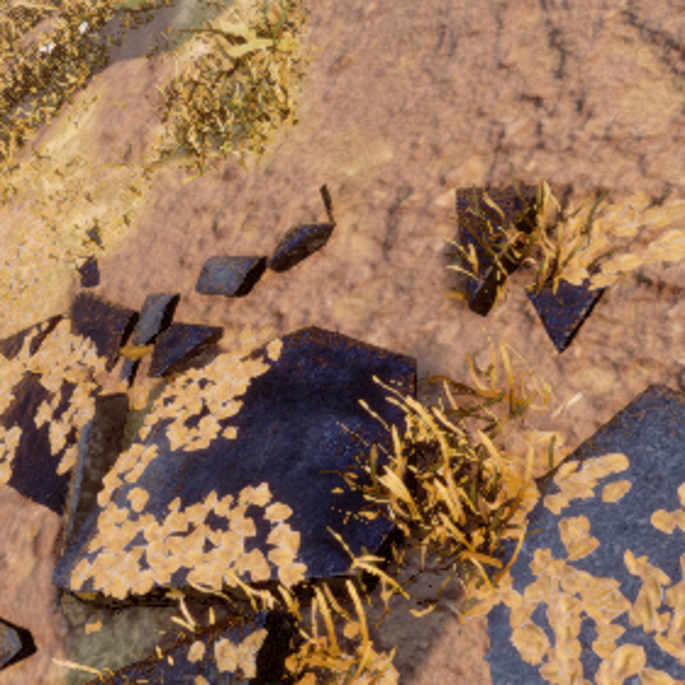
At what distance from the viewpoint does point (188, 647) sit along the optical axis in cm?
409

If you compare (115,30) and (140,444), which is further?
(115,30)

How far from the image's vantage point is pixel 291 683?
3.98 meters

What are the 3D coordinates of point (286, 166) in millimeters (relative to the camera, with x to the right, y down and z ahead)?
(-568, -1625, 7286)

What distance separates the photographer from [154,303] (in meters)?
6.86

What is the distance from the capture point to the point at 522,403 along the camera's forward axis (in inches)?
169

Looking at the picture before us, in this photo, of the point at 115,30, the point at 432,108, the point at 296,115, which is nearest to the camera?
the point at 432,108

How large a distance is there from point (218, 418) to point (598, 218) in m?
2.73

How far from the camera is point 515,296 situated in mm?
5074

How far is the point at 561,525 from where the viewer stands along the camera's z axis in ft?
13.2

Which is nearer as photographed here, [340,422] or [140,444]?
[340,422]

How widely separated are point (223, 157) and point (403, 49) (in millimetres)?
2013

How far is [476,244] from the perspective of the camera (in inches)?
206

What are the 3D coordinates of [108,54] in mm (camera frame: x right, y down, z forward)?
(-3498, -4266, 11168)

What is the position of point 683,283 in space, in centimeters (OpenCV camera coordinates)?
(174, -31, 458)

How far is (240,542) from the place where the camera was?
15.1 ft

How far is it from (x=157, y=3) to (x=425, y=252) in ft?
25.8

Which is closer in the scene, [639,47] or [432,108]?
[639,47]

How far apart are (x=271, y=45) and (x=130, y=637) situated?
6249mm

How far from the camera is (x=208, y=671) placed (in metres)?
3.93

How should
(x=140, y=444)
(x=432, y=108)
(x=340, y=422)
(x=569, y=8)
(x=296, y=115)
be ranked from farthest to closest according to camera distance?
(x=296, y=115) → (x=432, y=108) → (x=569, y=8) → (x=140, y=444) → (x=340, y=422)

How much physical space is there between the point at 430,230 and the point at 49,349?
4.00m

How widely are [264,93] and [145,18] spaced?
4213 mm
